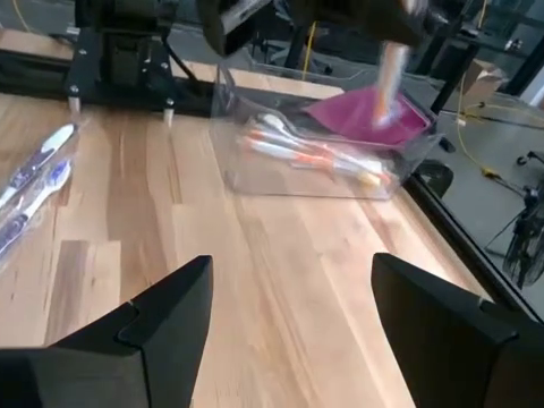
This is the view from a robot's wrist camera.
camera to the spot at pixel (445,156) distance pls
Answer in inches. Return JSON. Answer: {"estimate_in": 111.2}
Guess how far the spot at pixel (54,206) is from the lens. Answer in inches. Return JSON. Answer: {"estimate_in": 12.1}
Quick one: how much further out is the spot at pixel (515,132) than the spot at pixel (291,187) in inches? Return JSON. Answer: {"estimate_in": 134.5}
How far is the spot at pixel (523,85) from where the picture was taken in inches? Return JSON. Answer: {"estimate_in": 185.3}
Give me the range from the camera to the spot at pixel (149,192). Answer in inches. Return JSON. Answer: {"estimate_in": 14.0}
